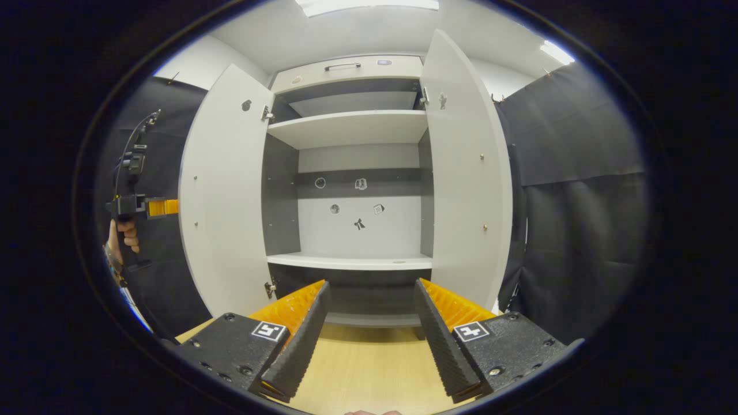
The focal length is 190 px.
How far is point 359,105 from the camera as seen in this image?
584 millimetres

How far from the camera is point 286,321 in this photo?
82 millimetres

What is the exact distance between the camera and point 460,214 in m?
0.279

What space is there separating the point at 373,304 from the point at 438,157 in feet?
2.006

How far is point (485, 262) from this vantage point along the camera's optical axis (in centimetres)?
18.9

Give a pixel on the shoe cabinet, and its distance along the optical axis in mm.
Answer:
[351,129], 518 mm

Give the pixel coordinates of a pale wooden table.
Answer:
(369, 369)

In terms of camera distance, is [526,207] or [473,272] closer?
[473,272]

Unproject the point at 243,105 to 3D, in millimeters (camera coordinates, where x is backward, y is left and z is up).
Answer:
(-317, 334, 318)

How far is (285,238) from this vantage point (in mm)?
615

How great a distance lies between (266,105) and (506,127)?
132.9 centimetres

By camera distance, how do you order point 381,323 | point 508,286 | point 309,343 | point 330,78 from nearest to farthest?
point 309,343 < point 330,78 < point 381,323 < point 508,286

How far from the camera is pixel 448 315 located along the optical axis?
0.090 metres

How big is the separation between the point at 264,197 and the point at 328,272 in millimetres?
427

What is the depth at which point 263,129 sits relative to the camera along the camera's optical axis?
436 mm

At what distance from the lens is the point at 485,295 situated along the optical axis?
0.174m

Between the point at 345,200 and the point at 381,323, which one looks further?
the point at 345,200

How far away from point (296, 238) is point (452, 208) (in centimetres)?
61.0

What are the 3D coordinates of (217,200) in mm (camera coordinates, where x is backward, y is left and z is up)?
(-307, 339, 28)
